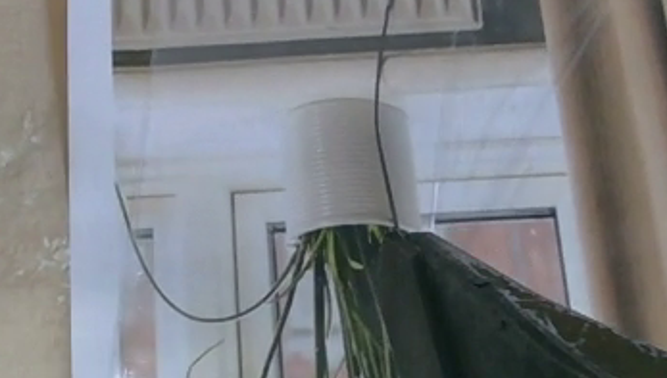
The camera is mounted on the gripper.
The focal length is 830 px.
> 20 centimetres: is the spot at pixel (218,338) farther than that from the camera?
yep
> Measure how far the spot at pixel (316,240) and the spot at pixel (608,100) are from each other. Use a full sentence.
The 3D distance between the spot at pixel (316,240) and the spot at pixel (608,100) comes to 11.6 centimetres.
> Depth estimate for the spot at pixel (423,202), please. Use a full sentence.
The estimated depth of the spot at pixel (423,202) from the camera is 29.7 centimetres.
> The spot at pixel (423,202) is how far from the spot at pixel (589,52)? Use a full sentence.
The vector from the spot at pixel (589,52) to the spot at pixel (423,202) has a length of 8.3 centimetres.
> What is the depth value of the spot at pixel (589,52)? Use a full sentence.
The distance from the camera to the spot at pixel (589,52) is 31.3 centimetres.
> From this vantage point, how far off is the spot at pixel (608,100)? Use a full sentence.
From the viewpoint of this photo, the spot at pixel (608,100) is 31.1 centimetres away.
